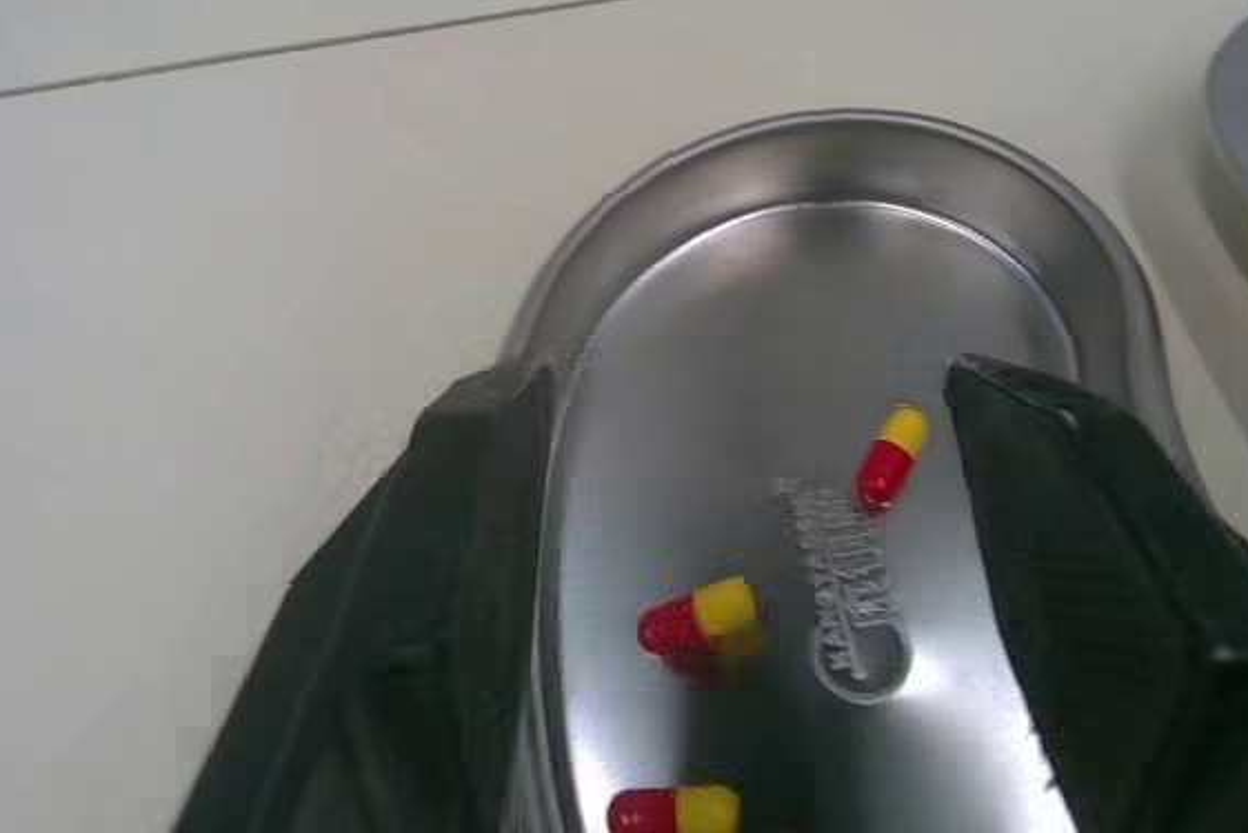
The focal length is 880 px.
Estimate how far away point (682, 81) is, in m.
0.227
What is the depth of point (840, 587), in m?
0.146
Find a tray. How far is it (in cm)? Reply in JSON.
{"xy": [784, 283], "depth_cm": 18.1}
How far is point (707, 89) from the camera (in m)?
0.224
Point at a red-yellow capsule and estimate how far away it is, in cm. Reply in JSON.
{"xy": [689, 631], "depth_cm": 13.8}
